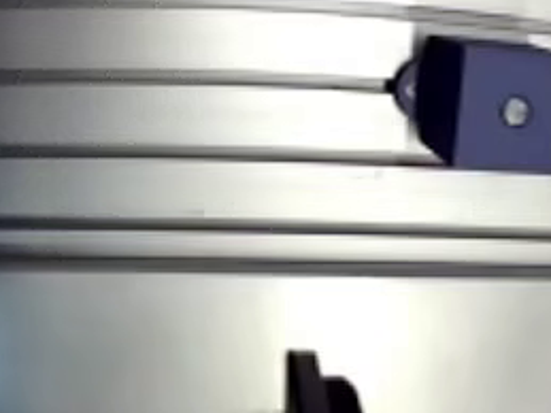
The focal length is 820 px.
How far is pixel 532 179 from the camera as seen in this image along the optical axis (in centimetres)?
56.7

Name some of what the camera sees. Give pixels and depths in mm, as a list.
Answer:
- small dark nub (396, 84): 531 mm

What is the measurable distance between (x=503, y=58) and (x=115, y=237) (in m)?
0.28

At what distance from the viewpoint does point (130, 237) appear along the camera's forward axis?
549 mm

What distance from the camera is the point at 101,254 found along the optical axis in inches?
21.58

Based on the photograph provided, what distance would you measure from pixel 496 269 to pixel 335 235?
4.87 inches

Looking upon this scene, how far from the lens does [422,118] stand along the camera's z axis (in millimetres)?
522

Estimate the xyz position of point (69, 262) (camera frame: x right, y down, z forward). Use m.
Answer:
(-0.140, 0.037, 0.541)

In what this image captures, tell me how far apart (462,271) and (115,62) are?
0.921 feet

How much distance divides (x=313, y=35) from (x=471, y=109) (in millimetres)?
115

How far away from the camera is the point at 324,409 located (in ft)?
0.46

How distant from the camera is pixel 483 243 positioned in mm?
578

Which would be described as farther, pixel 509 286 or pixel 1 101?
pixel 509 286

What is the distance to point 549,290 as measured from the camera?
0.58 m

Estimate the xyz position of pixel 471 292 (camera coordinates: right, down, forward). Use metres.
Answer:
(0.141, 0.061, 0.574)

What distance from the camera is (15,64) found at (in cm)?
50.4

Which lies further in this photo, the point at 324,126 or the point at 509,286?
the point at 509,286
